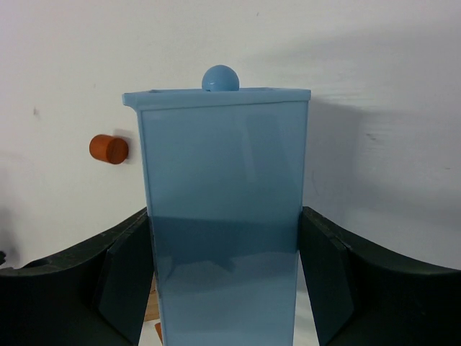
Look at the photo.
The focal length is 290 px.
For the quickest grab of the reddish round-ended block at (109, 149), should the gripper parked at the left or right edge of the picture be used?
Left.
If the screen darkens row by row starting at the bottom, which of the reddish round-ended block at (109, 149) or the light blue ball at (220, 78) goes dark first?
The reddish round-ended block.
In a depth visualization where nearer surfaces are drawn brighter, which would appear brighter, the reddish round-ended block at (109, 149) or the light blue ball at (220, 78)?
The light blue ball.
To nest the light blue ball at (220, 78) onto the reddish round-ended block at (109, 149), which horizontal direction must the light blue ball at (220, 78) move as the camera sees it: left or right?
Left.
